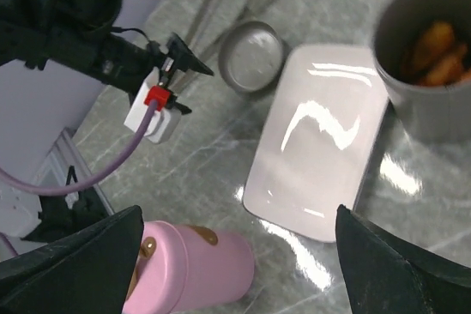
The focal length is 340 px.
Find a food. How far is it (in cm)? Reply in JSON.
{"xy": [432, 63], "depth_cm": 35.1}
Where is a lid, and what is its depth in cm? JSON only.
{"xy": [322, 127], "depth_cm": 45.4}
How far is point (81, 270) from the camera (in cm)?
9.6
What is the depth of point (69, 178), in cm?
73.7
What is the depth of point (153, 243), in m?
0.361
